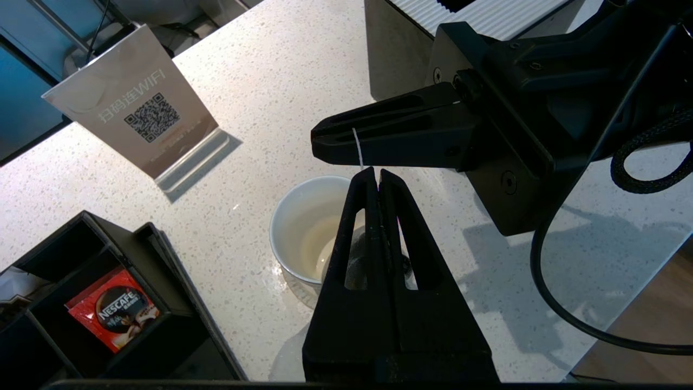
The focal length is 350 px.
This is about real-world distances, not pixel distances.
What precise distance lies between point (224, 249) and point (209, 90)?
22.3 cm

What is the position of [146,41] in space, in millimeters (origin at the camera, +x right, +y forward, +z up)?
(-177, 305, 140)

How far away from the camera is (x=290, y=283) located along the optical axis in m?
0.358

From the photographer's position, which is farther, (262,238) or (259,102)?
(259,102)

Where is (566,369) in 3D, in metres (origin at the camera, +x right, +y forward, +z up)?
(0.194, 0.315, -0.150)

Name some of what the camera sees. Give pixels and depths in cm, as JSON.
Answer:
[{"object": "cup", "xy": [302, 238], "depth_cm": 32.2}, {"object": "WiFi sign", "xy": [141, 119], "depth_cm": 34.9}, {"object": "red Nescafe sachet", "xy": [116, 311], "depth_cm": 31.3}]

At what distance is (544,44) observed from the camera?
0.147 metres

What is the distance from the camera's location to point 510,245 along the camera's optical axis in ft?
1.191

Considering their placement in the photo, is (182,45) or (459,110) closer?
(459,110)

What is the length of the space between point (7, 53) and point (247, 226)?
1491mm

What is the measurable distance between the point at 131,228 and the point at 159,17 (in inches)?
59.37

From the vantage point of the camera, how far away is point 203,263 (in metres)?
0.375

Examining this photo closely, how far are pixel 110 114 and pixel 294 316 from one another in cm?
25.6

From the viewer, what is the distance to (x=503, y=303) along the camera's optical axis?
1.119ft

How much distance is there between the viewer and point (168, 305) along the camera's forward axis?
298mm

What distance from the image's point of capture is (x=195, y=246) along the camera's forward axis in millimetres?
383

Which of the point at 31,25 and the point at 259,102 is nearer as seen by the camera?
the point at 259,102

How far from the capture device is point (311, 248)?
0.342 metres
